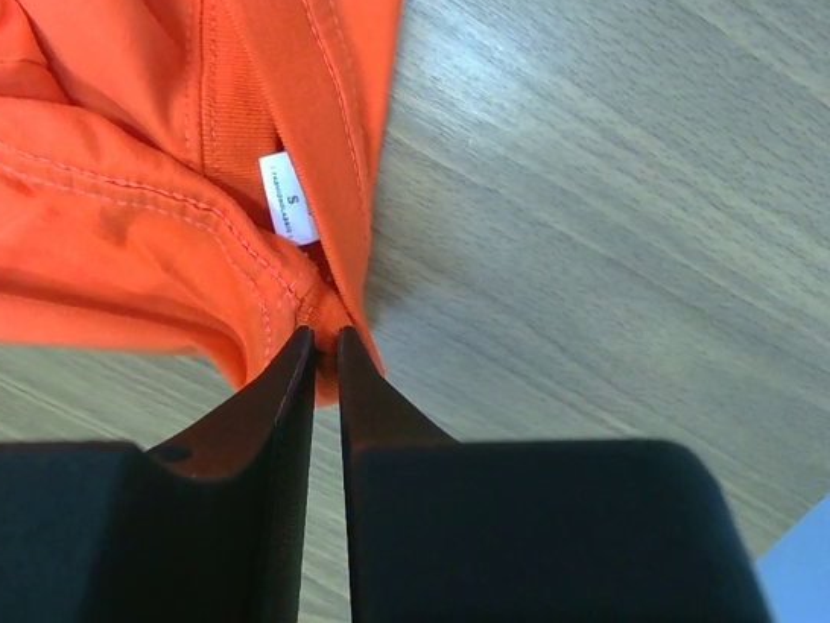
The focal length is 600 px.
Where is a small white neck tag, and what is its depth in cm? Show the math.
Position in the image: (294, 224)
Endpoints: (267, 155), (302, 245)
Apparent size = sqrt((302 - 267)**2 + (245 - 155)**2) = 97 px
Physical size ~ 2.7 cm
Depth = focal length * physical size / apparent size = 600 * 2.7 / 97 = 16.7 cm
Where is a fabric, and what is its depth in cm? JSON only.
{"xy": [85, 67], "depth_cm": 16.6}
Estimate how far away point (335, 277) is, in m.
0.174
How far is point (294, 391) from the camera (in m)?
0.105
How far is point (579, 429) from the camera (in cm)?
20.2
